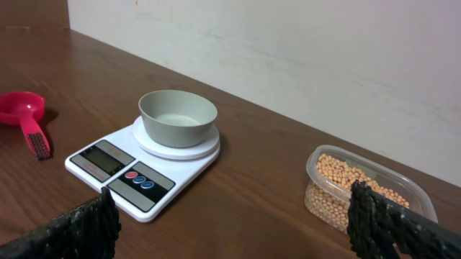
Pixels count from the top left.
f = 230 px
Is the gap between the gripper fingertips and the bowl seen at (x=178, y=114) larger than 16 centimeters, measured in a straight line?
Yep.
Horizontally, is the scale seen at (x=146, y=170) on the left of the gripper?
Yep.
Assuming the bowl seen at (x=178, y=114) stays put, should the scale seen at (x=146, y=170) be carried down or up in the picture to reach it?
Up.
